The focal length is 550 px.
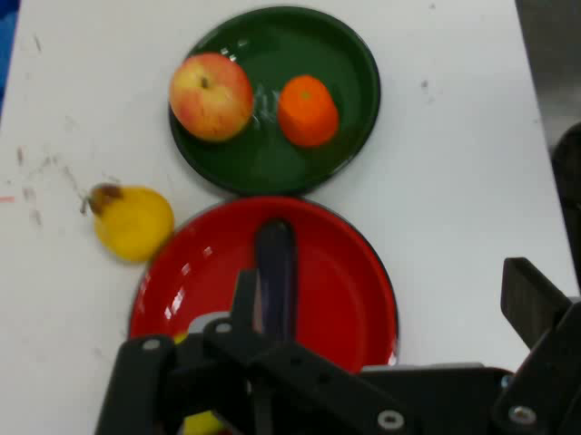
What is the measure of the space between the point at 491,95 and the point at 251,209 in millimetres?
271

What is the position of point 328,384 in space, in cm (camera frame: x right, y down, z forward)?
(0.7, 3.2, 10.4)

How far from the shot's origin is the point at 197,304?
53.5 cm

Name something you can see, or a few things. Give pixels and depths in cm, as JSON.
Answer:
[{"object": "red plate", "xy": [337, 282], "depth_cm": 51.8}, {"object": "eggplant", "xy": [275, 273], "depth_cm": 48.4}]

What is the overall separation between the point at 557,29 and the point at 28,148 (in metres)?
1.05

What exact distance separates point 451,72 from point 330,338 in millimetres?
303

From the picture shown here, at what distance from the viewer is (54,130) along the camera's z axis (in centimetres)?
62.5

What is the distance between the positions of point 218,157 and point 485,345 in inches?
12.49

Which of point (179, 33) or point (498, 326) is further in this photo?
point (179, 33)

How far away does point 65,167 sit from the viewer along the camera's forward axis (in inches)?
23.89

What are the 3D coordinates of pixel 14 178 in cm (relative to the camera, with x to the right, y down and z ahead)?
(-30.6, -4.3, 61.2)

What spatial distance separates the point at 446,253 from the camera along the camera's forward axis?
51.9cm

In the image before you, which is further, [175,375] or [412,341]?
[412,341]

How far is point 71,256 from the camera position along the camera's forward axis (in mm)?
571

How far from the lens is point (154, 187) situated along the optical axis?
0.58 meters

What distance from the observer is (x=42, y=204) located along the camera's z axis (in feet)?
1.96

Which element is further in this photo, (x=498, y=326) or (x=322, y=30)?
(x=322, y=30)

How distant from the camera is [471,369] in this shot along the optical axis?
11.4cm
